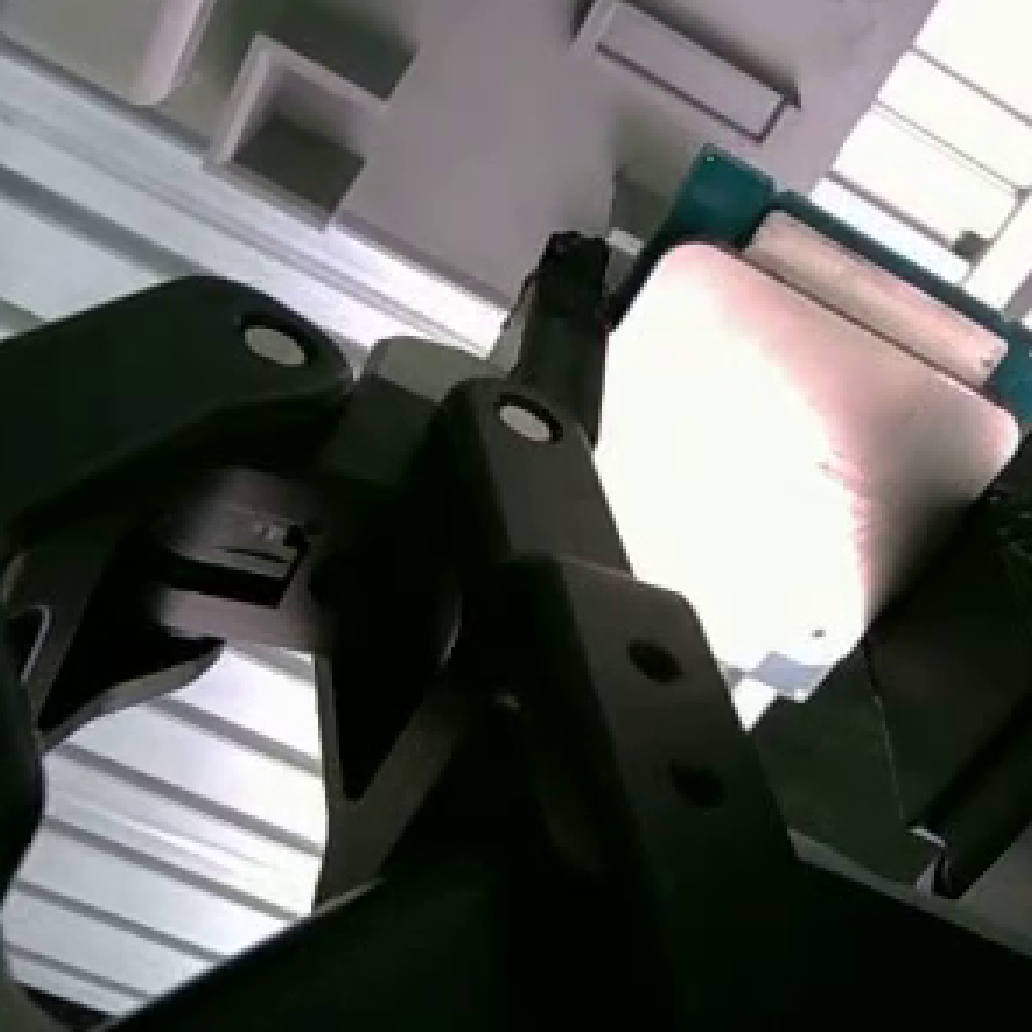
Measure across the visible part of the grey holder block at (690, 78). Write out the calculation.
True span: about 5.5 cm
Edge pixels: (584, 16), (774, 127)
Span in the image = sqrt((774 - 584)^2 + (127 - 16)^2) = 220 px
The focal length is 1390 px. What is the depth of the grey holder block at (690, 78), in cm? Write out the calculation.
Distance = focal length * true span / span in the image = 1390 * 5.5 / 220 = 34.8 cm
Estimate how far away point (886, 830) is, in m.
1.64
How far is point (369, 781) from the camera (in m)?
0.10
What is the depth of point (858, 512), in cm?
14.6
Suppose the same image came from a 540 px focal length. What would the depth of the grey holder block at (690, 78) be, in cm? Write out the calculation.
Distance = focal length * true span / span in the image = 540 * 5.5 / 220 = 13.5 cm
